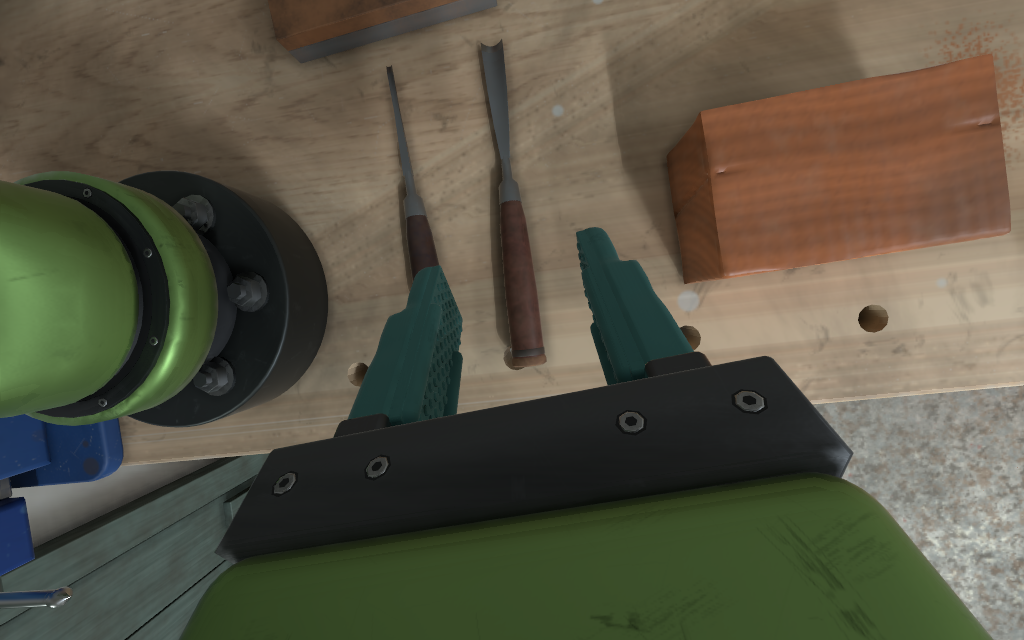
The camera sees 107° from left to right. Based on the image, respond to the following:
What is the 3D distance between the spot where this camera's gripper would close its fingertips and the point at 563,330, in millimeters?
127

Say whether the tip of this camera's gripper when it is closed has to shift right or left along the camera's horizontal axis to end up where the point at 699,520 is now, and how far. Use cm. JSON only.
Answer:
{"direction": "right", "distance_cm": 2.1}

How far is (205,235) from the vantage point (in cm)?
24.4

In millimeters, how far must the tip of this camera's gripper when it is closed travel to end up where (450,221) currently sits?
142

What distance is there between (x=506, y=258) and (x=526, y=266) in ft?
0.048

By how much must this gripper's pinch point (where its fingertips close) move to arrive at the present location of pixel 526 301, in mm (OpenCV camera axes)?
(8, 4, 98)

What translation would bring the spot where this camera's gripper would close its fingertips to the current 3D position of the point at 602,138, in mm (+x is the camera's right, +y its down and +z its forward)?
(62, -109, 111)

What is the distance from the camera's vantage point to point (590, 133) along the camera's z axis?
26.4 centimetres

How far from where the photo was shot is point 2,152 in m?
0.307

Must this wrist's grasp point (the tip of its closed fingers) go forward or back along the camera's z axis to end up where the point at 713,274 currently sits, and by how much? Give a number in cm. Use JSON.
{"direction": "forward", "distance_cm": 6.2}

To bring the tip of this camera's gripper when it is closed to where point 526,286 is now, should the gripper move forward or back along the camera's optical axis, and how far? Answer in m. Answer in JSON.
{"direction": "forward", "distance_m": 0.099}

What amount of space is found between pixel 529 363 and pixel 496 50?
0.716 feet

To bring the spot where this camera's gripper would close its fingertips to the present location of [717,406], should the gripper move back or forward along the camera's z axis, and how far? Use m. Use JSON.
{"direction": "back", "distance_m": 0.094}

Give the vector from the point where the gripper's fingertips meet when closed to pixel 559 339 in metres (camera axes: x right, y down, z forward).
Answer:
(0.033, 0.031, 0.120)

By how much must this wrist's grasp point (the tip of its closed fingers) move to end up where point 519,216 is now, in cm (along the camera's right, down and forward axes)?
(0.4, -5.3, 10.3)

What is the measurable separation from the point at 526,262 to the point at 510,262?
0.035ft

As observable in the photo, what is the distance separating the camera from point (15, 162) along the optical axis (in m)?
0.306

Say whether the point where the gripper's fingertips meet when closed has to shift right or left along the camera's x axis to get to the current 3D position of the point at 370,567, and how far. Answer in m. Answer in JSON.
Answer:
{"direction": "left", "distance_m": 0.020}

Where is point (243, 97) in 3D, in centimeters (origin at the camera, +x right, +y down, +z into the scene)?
(-20.2, -16.8, 28.6)

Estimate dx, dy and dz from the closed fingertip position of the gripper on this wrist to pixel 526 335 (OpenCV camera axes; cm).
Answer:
(0.8, 2.7, 9.8)
